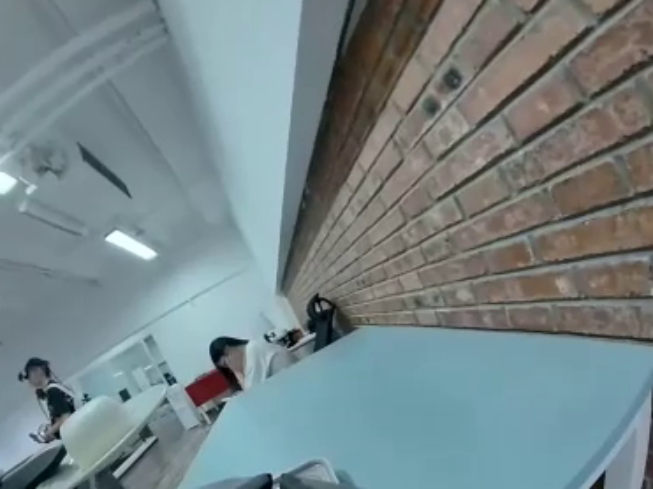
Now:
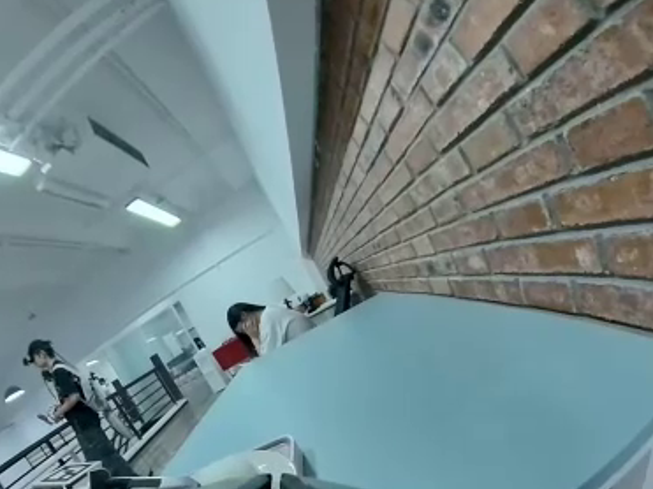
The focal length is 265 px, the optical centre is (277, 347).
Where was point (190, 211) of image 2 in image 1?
[167, 246]
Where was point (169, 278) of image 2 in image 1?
[141, 312]
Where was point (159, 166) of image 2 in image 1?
[140, 198]
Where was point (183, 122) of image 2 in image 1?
[168, 157]
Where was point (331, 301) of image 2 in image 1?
[310, 336]
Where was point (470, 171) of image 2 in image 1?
[463, 216]
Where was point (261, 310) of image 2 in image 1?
[244, 344]
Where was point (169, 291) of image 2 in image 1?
[141, 325]
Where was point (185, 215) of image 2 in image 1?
[161, 249]
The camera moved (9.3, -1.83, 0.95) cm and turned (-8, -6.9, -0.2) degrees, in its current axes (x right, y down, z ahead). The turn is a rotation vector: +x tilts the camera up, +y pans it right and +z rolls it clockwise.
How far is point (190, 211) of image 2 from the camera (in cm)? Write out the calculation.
Same point in image 1: (167, 246)
Lens distortion: too large to triangulate
Depth ≈ 446.0 cm
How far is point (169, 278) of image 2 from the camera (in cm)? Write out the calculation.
Same point in image 1: (141, 312)
Lens distortion: too large to triangulate
Depth ≈ 482.7 cm
